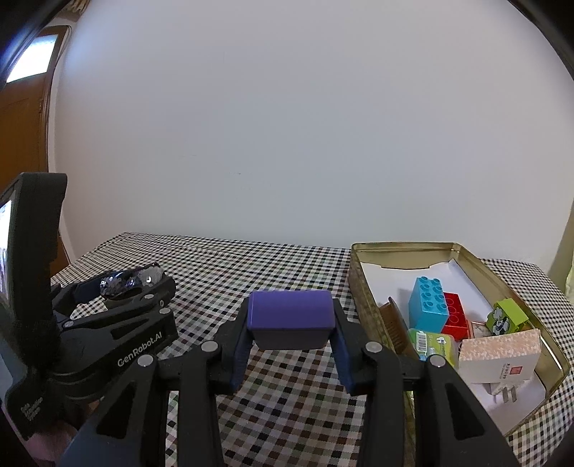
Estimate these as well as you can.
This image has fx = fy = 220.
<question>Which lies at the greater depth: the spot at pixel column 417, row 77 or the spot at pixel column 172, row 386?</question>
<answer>spot at pixel column 417, row 77</answer>
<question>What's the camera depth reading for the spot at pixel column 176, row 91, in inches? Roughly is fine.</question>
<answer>12</answer>
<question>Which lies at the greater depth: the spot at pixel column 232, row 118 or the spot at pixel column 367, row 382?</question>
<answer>spot at pixel column 232, row 118</answer>
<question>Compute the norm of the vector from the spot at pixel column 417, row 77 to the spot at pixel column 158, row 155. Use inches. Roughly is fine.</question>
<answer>19</answer>
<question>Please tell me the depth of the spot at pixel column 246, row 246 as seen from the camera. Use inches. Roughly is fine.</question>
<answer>15</answer>
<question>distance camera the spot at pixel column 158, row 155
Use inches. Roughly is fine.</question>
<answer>14</answer>
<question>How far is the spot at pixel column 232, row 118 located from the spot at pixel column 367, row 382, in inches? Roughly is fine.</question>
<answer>14</answer>
